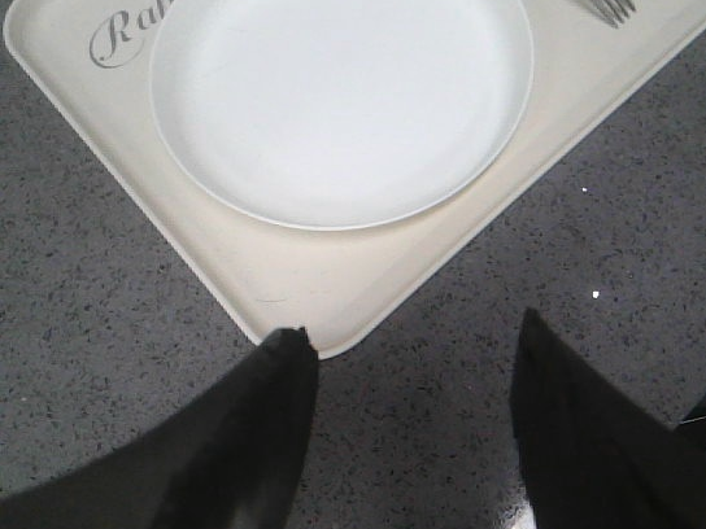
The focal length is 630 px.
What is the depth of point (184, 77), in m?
0.322
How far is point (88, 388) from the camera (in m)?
0.272
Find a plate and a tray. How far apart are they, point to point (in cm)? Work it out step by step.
Plate: pixel (338, 86), depth: about 32.2 cm
Tray: pixel (81, 27), depth: about 34.6 cm
Difference across the image: about 14.6 cm
Depth difference = 34.6 - 32.2 = 2.4 cm
Straight-line distance = sqrt(difference across the image^2 + depth difference^2) = sqrt(14.6^2 + 2.4^2) = 14.8 cm
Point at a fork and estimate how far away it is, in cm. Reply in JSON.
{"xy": [614, 8], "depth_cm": 32.8}
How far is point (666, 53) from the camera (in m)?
0.320
